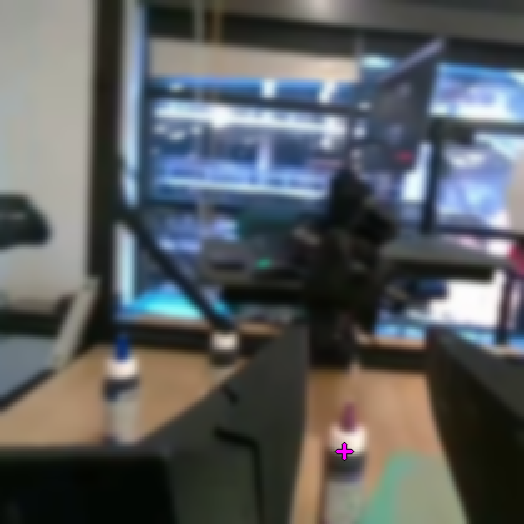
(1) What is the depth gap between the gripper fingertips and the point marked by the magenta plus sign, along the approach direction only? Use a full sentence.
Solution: The fingertips would come level with the point marked by the magenta plus sign after a forward move of 7.6 inches.
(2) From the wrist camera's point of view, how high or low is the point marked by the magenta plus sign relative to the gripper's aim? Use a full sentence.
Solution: In the wrist view, the vertical jog that puts the tool tip in line with the point marked by the magenta plus sign is 8.2 inches down.
